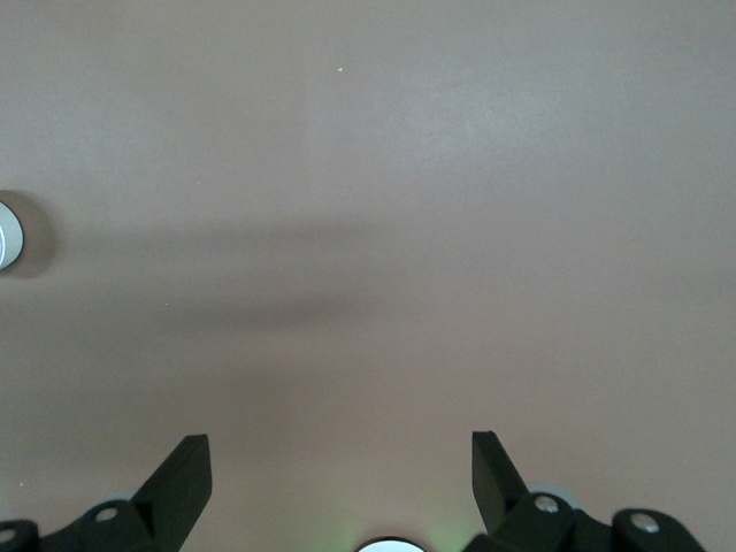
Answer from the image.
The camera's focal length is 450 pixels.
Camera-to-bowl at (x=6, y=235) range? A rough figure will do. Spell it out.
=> Fifty-seven centimetres
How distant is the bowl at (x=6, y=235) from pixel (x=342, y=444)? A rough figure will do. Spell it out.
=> Fifty-three centimetres
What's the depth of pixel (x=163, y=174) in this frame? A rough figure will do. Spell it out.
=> Fifty-eight centimetres
